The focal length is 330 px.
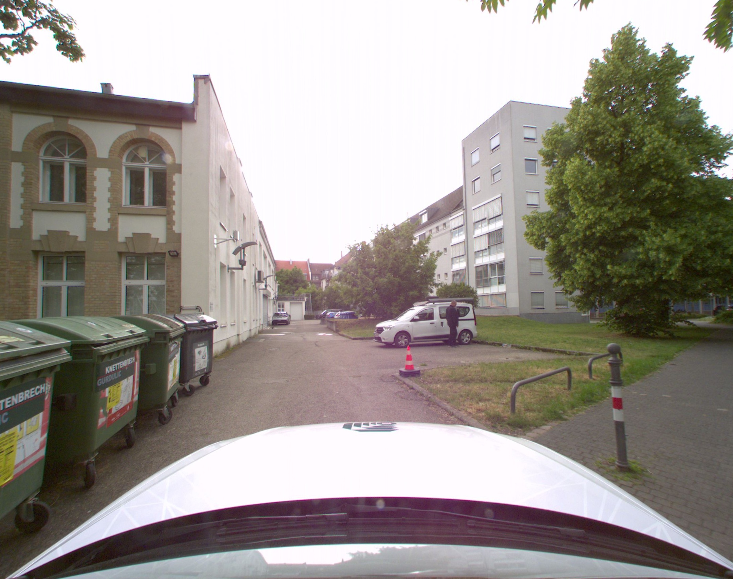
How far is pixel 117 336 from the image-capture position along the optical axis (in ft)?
10.7

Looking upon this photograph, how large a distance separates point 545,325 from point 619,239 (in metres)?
12.6

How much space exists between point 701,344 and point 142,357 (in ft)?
54.2

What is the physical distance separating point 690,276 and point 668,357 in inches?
223

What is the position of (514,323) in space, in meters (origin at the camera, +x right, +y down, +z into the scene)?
(11.07, 2.52, 24.56)

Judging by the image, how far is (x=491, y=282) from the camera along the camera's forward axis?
109 feet

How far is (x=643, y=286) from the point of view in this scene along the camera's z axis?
12317 millimetres

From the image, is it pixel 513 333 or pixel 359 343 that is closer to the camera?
pixel 359 343

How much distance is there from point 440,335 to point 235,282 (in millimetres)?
9267

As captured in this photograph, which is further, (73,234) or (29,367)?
(73,234)

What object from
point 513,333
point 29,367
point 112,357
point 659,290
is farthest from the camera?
point 513,333

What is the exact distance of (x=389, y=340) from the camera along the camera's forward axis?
12.8 meters

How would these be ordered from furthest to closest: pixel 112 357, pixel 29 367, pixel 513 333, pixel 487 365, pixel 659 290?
1. pixel 513 333
2. pixel 659 290
3. pixel 487 365
4. pixel 112 357
5. pixel 29 367

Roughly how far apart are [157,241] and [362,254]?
17758 millimetres

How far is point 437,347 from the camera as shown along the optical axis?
12.9 metres

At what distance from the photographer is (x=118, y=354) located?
10.4ft

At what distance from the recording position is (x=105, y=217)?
9.71m

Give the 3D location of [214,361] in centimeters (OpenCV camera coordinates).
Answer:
(-298, 139, 639)

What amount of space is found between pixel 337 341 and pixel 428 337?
19.4 feet

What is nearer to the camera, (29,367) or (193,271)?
(29,367)

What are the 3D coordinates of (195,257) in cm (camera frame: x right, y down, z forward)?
(-522, -94, 1007)

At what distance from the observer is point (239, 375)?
753cm

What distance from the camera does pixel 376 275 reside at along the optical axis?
83.1ft
